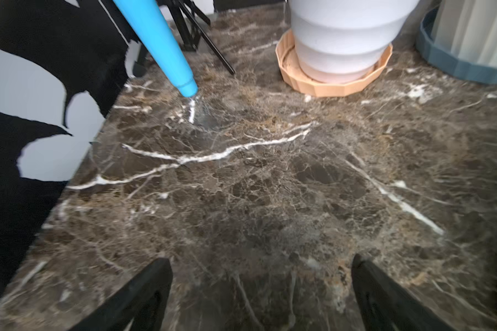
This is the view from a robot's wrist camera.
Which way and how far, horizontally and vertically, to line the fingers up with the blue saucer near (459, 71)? Relative to where the gripper currently aims, the blue saucer near (459, 71) lies 21.4cm to the right and 7.7cm up.
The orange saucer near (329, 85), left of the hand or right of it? To bring the tool in line with the orange saucer near (329, 85), nudge it right.
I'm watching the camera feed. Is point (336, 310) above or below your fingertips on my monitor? Point (336, 310) appears below the fingertips in the picture.
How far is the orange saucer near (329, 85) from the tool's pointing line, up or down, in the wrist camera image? Seen from the wrist camera, the orange saucer near (329, 85) sits off the gripper axis vertically, at 6.4cm up.
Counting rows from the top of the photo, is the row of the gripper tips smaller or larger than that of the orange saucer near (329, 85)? The row number is larger for the gripper tips.
